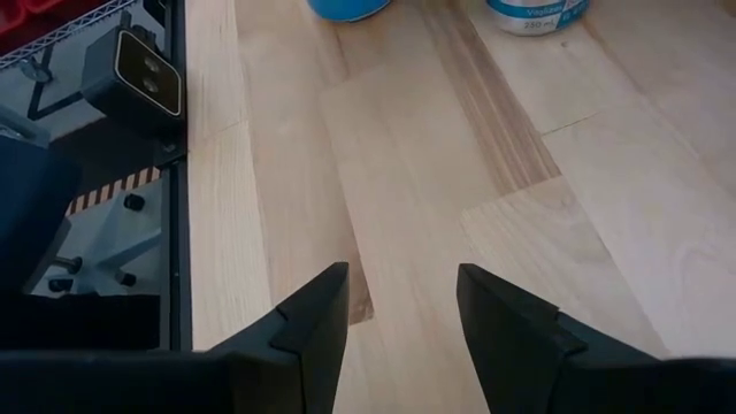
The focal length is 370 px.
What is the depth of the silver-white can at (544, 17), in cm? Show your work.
Real size: about 3.9 cm
Endpoints: (497, 17), (579, 17)
Size in pixels = 579 - 497 = 82 px
Distance = focal length * real size / size in pixels = 370 * 3.9 / 82 = 17.6 cm
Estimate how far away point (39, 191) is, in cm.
79.5
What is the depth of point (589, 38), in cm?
17.6
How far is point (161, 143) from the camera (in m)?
0.24
